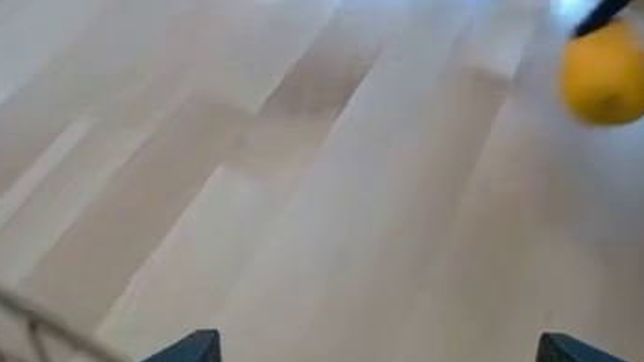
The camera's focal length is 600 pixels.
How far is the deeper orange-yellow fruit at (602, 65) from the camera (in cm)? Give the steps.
True size ≈ 5.3 cm
Edges: (588, 36), (630, 120)
Apparent size = √((630 − 588)² + (120 − 36)²) = 94 px
Depth = focal length × true size / apparent size = 600 × 5.3 / 94 = 33.8 cm
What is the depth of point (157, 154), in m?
0.369
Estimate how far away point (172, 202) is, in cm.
35.2
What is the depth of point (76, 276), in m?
0.320
